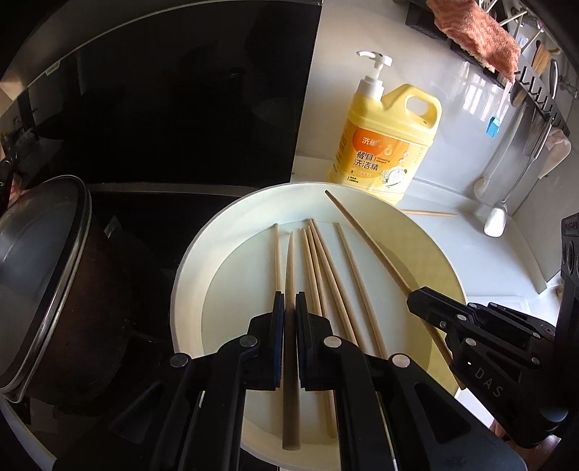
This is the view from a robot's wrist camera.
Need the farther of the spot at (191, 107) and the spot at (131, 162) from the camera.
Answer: the spot at (131, 162)
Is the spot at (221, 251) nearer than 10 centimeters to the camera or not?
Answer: no
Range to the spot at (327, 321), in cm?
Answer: 9.5 centimeters
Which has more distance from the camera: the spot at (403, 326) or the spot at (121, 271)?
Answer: the spot at (403, 326)
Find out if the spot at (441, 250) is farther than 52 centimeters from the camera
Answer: no
